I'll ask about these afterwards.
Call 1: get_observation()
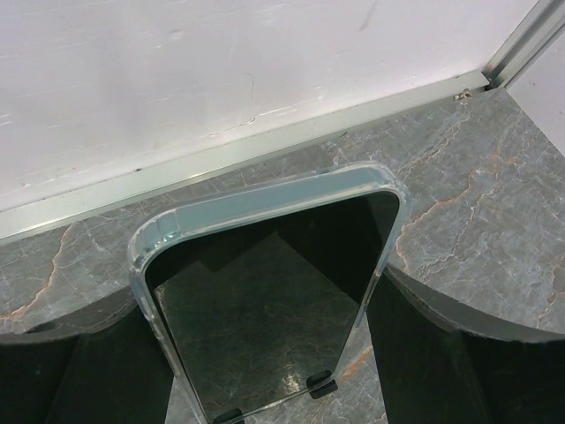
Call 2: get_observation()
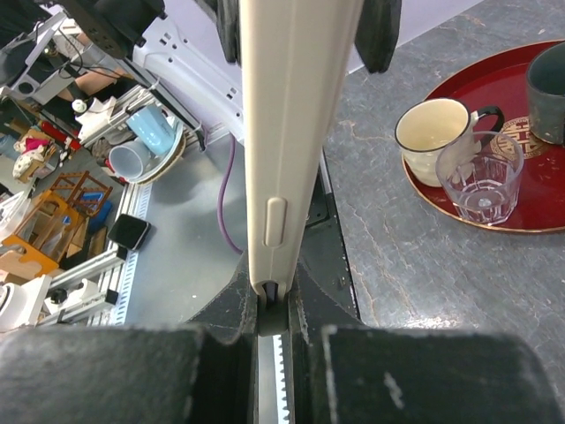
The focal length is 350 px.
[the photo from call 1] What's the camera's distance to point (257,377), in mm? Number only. 153
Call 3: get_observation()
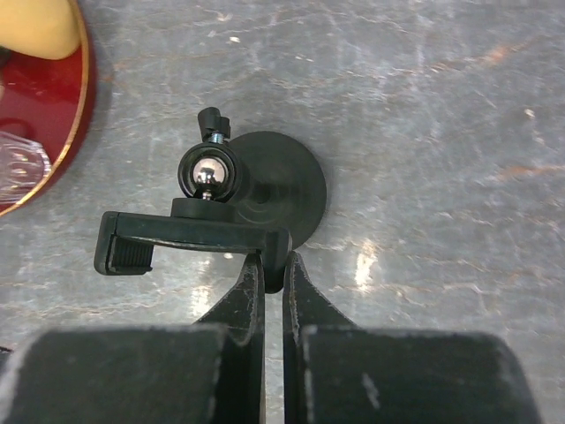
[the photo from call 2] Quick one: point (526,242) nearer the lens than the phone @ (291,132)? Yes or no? No.
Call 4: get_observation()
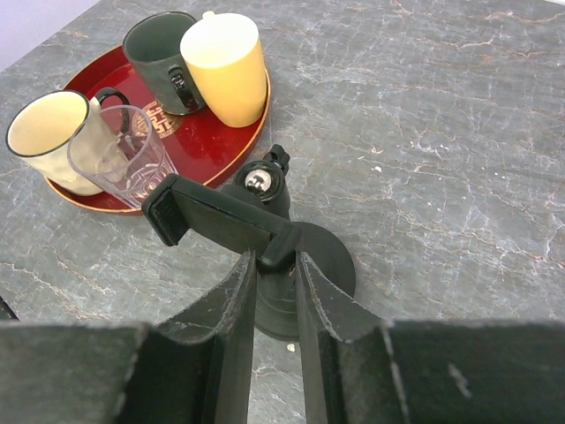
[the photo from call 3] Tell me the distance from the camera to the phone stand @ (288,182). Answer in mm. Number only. 306
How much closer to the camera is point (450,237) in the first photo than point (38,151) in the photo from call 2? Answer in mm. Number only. 3536
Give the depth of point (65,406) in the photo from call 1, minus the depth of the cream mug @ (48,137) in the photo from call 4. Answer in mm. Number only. -307
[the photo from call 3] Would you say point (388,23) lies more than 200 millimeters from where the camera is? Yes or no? Yes.
